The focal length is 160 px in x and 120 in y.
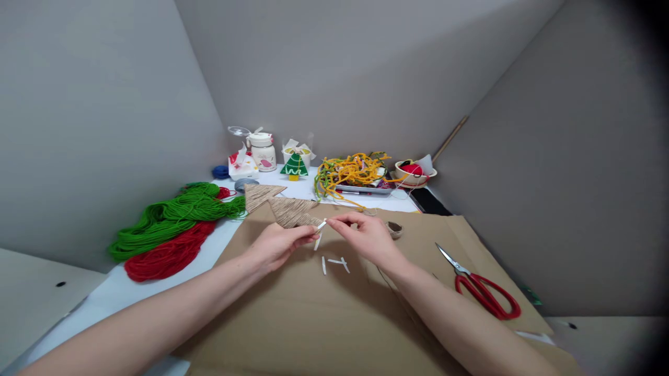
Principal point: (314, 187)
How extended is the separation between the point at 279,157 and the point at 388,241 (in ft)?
1.74

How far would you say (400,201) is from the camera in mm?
536

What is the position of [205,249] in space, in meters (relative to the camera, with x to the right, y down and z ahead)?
(-0.238, 0.178, 0.354)

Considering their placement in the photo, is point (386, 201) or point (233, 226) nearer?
point (233, 226)

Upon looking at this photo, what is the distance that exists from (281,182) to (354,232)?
0.41 m

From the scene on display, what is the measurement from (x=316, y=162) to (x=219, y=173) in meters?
0.35

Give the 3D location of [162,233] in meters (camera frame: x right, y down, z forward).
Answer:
(-0.294, 0.115, 0.314)

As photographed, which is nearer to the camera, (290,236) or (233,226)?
(290,236)

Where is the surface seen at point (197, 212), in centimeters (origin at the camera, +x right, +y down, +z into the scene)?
(-25.8, 7.0, 35.7)

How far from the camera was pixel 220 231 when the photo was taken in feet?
1.30

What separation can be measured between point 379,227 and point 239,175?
49.5 cm

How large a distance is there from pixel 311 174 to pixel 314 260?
40.0 centimetres

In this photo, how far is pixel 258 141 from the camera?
0.55m

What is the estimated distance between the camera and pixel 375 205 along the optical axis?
50.3 cm

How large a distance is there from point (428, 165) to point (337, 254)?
51.6cm

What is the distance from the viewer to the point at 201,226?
0.37 metres

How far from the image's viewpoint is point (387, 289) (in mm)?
301

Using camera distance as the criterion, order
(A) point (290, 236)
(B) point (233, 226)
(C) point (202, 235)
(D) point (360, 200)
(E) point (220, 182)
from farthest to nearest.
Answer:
(E) point (220, 182) > (D) point (360, 200) > (B) point (233, 226) > (C) point (202, 235) > (A) point (290, 236)

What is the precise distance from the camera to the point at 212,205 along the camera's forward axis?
37.7 cm

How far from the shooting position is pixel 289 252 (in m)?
0.28

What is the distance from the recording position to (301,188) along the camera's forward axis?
571 millimetres

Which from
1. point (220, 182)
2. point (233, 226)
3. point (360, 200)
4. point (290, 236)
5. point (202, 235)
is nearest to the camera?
point (290, 236)
